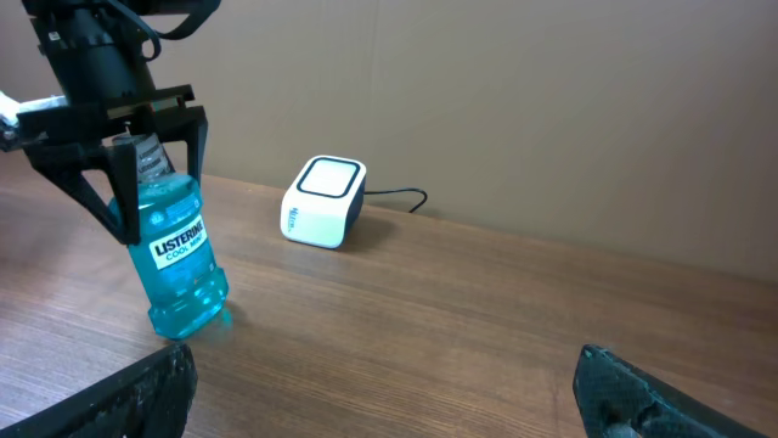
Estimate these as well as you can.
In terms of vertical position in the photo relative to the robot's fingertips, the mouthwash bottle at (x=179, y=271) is further up.
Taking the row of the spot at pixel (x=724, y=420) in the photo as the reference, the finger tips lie above it.
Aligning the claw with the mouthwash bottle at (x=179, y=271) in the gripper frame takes 171 millimeters left and 104 millimeters down.
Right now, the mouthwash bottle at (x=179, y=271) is 285 millimeters from the gripper tips.
